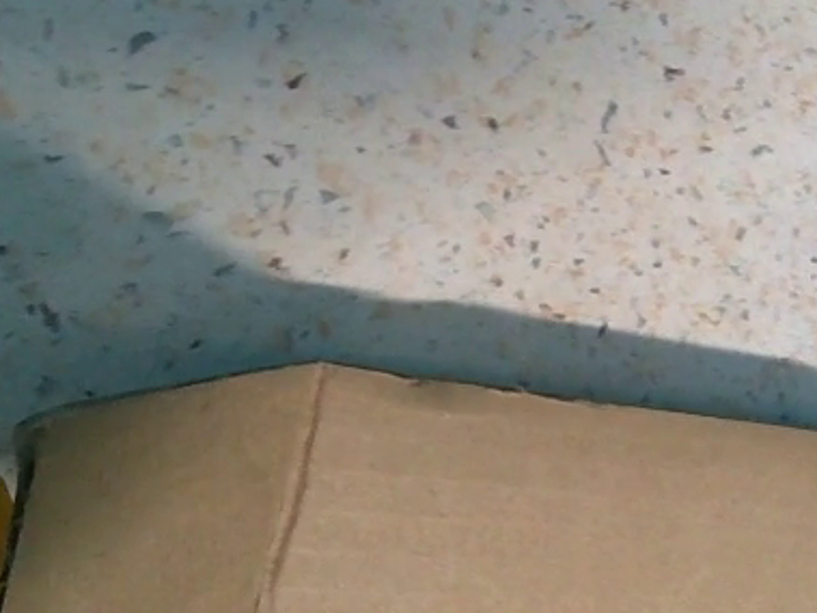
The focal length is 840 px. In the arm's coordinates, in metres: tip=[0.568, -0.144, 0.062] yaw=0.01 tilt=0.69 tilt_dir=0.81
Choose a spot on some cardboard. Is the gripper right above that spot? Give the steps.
Cardboard: pixel (305, 547)
Going straight down, the gripper lands at: (310, 448)
Offset right in the image ≈ 0.000 m
Offset up in the image ≈ -0.015 m
Image right, in the arm's axes = (cos(yaw), sin(yaw)) = (cos(0.01), sin(0.01)) = (1.000, 0.010)
Image up, in the arm's axes = (-sin(yaw), cos(yaw)) = (-0.010, 1.000)
Move = offset right * image right + offset up * image up = 0.000 * (1.000, 0.010) + (-0.015) * (-0.010, 1.000) = (0.000, -0.015) m
Target = tip + move = (0.568, -0.144) + (0.000, -0.015) = (0.568, -0.159) m
Length of the move = sqrt(0.000^2 + (-0.015)^2) = 0.015 m
Lined up (within 0.02 m)? 0.015 < 0.02, so yes
